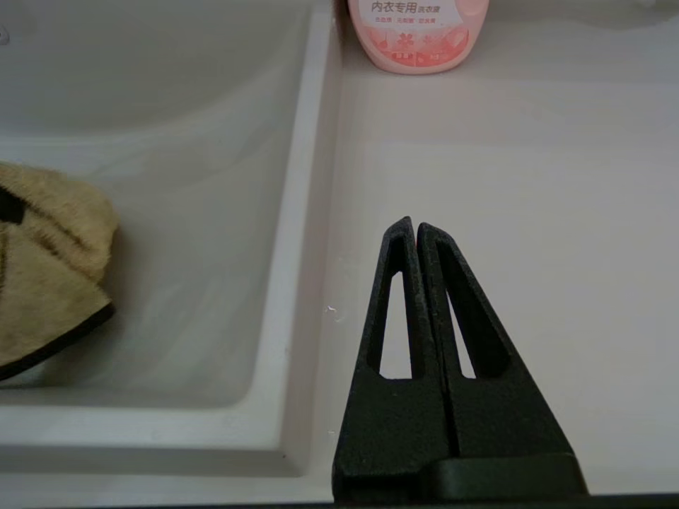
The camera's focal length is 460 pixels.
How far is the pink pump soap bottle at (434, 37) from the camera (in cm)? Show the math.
Real span ≈ 9.4 cm
Edges: (358, 37), (477, 37)
Span in pixels = 477 - 358 = 119 px
Distance from the camera = focal length × real span / span in pixels = 460 × 9.4 / 119 = 36.3 cm
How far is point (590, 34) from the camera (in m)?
0.412
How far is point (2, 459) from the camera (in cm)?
21.6
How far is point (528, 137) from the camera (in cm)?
34.9
